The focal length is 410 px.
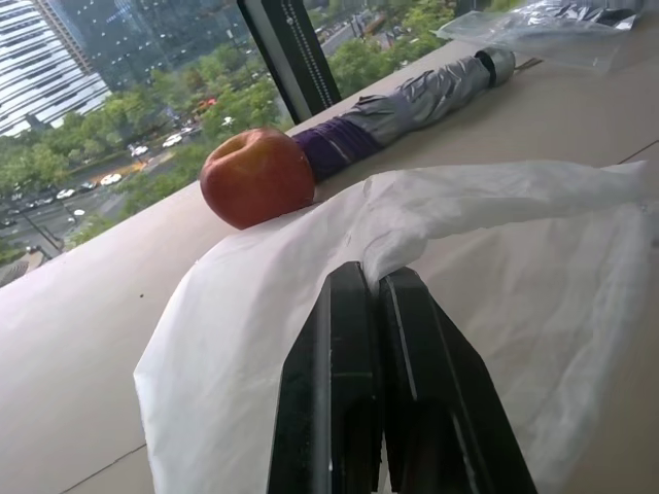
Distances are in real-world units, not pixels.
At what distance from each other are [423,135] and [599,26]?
195 millimetres

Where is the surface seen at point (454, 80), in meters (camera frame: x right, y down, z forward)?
(0.110, -0.151, 0.352)

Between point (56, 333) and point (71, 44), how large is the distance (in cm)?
86.6

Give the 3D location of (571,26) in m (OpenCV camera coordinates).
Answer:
(0.233, -0.218, 0.383)

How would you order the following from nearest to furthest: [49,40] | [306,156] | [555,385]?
[555,385] < [306,156] < [49,40]

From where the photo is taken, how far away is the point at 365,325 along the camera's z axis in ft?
0.227

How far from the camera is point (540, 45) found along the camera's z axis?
391 millimetres

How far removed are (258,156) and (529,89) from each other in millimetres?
255

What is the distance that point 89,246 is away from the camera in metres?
0.529

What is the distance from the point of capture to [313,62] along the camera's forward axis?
33.90 inches

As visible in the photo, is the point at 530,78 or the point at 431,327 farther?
the point at 530,78

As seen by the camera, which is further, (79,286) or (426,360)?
(79,286)

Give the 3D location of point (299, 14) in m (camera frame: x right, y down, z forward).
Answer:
(-0.063, -0.483, 0.811)

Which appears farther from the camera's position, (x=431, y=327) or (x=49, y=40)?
(x=49, y=40)

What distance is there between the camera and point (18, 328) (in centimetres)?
40.8

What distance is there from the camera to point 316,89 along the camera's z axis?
890 mm

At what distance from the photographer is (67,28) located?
2.974 ft

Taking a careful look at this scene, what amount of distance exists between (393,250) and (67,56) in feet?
3.764

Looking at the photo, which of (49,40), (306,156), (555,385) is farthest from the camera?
(49,40)

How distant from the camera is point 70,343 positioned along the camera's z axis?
1.101 feet

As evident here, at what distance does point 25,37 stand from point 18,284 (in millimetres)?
693

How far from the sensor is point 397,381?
0.062m

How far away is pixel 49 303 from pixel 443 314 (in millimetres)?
481
